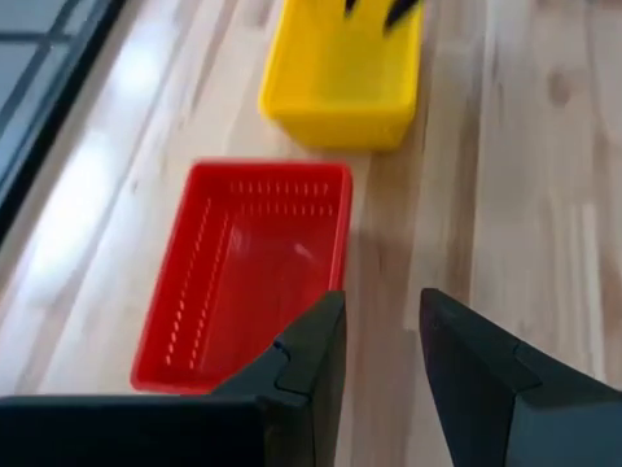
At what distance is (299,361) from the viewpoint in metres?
0.068

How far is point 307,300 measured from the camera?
311mm

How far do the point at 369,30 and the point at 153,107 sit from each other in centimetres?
22.8

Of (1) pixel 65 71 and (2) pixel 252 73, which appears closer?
(2) pixel 252 73

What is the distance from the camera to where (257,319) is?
0.313m

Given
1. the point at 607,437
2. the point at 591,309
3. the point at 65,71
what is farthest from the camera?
the point at 65,71

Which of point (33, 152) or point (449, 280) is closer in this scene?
point (449, 280)

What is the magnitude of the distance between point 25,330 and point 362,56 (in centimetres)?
37.8

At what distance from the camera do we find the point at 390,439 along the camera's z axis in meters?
0.267

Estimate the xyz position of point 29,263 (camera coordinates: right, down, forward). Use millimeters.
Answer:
(-245, 27, 387)

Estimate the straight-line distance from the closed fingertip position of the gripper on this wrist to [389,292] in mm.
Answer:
203

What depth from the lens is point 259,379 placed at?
0.063 m

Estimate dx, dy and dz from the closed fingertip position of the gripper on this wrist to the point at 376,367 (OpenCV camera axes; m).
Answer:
(0.026, 0.073, 0.179)

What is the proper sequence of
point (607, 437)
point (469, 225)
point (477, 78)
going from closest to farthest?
point (607, 437), point (469, 225), point (477, 78)

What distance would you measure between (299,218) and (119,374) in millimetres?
179

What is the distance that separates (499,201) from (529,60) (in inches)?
5.85

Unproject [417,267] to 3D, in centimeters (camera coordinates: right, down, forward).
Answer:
(8.0, 2.6, 30.9)

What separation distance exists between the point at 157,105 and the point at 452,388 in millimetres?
426

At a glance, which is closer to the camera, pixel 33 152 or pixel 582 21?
pixel 582 21

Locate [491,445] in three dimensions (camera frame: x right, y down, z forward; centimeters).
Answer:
(2.9, 3.4, 6.4)

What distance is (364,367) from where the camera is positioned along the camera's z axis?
288mm

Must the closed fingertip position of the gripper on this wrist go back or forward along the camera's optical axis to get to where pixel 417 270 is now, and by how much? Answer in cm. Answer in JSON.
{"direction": "forward", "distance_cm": 20.0}

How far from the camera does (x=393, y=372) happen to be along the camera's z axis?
283mm

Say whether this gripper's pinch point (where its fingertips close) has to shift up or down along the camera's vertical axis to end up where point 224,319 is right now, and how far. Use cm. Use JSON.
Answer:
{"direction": "down", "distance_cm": 4.3}

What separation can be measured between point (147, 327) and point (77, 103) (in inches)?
12.39

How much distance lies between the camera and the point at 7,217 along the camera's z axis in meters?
0.408

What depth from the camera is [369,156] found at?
1.170 ft
